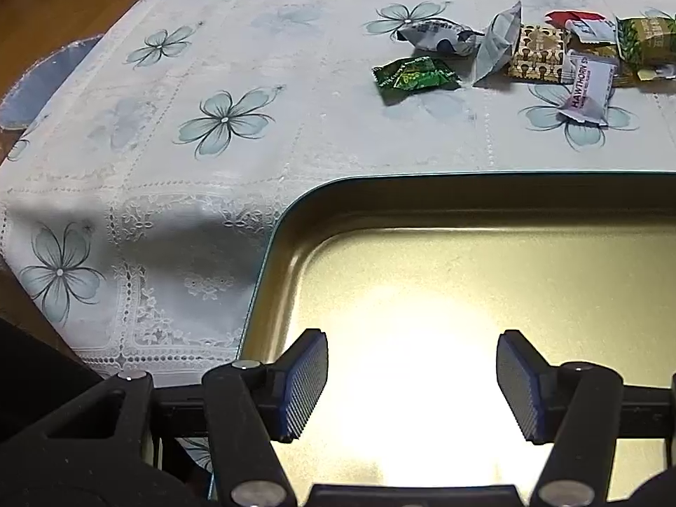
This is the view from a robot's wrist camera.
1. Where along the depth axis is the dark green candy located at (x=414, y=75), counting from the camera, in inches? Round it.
About 14 inches.
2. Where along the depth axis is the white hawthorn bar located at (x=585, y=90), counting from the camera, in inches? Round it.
About 13 inches.
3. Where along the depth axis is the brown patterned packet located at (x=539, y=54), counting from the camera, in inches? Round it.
About 14 inches.
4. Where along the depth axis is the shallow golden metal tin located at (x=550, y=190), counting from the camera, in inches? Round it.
About 10 inches.
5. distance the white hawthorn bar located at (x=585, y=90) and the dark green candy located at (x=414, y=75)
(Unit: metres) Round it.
About 0.12 metres.
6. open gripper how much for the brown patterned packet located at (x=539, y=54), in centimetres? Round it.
Around 4 centimetres across.
